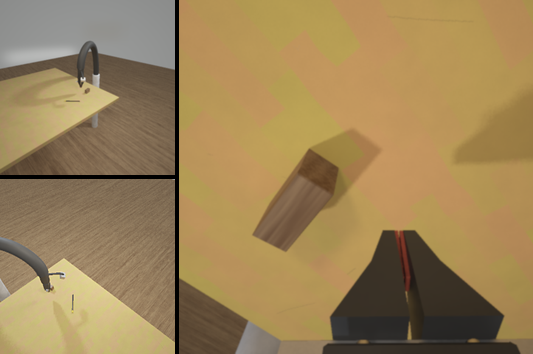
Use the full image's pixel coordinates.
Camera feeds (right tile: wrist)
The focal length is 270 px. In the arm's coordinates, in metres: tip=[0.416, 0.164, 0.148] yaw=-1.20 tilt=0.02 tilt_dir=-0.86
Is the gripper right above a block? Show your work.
Block: at (298, 201)
Where the gripper would land: (390, 183)
Offset right in the picture ≈ -0.057 m
Offset up in the picture ≈ 0.009 m, ignoring height (the point only appears below the landing spot because of the viewpoint)
Picture right, in the arm's axes = (cos(yaw), sin(yaw)) = (cos(-1.20), sin(-1.20)) = (0.362, -0.932)
Picture up, in the arm's axes = (-sin(yaw), cos(yaw)) = (0.932, 0.362)
Move = offset right × picture right + offset up × picture up = -0.057 × (0.362, -0.932) + 0.009 × (0.932, 0.362) = (-0.012, 0.056) m
Goal = tip + move = (0.416, 0.164) + (-0.012, 0.056) = (0.404, 0.220) m
Distance to move = √((-0.012)² + 0.056²) = 0.057 m
Lined up (within 0.02 m)? 0.057 ≥ 0.02, so no
